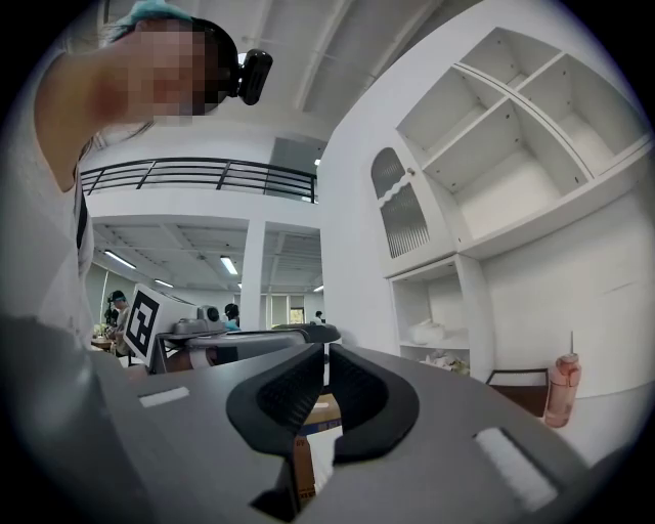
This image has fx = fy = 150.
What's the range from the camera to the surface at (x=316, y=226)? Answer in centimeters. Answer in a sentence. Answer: Along the camera's viewing axis, the surface at (x=316, y=226) is 217.9 centimeters out.
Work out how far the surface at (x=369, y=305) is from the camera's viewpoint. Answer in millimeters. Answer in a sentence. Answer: Measured from the camera, the surface at (x=369, y=305) is 1074 millimeters away.
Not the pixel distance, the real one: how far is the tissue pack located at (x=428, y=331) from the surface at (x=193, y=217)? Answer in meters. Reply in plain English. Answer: Straight-line distance, the tissue pack located at (x=428, y=331) to the surface at (x=193, y=217): 2.506 meters.
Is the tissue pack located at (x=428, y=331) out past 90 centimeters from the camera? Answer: nope
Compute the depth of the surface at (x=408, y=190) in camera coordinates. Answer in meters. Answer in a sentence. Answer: Seen from the camera, the surface at (x=408, y=190) lies at a depth of 0.504 meters.
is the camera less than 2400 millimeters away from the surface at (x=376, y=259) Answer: yep
